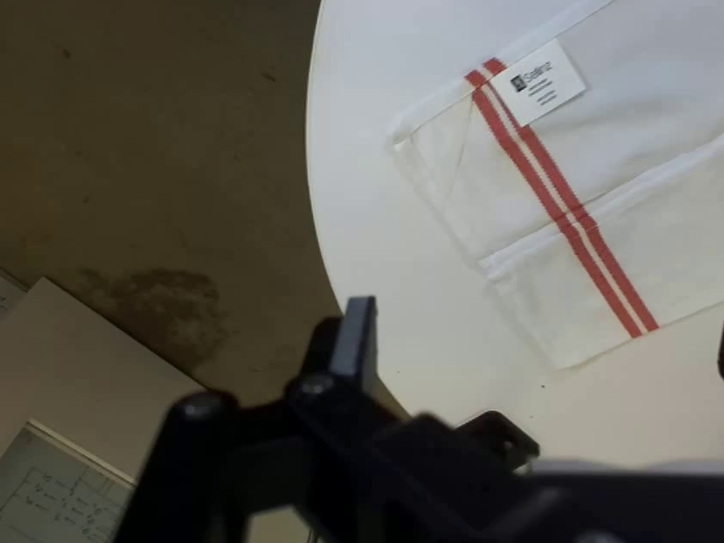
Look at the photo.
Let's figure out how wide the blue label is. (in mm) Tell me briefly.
I can't tell, because I don't see any blue label.

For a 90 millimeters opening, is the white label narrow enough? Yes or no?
Yes.

